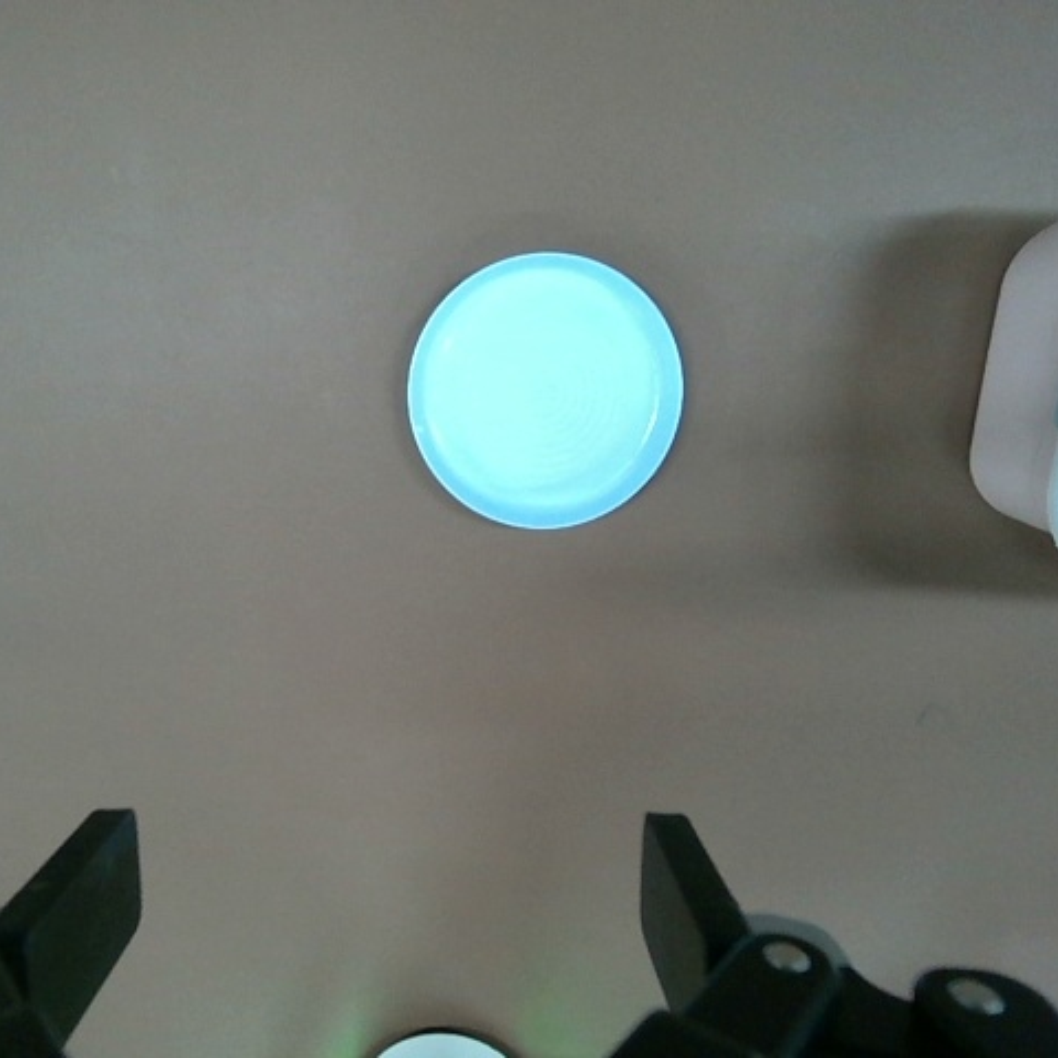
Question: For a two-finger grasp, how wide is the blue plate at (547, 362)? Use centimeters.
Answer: 18.5 centimeters

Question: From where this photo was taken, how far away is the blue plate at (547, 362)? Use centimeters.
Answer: 58.4 centimeters

